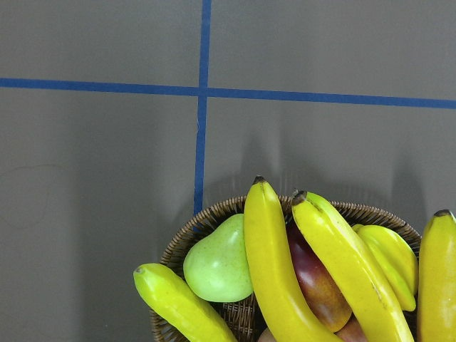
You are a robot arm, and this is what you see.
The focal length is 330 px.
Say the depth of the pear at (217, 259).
The pear at (217, 259) sits about 31.1 centimeters away.
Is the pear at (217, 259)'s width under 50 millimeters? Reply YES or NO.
NO
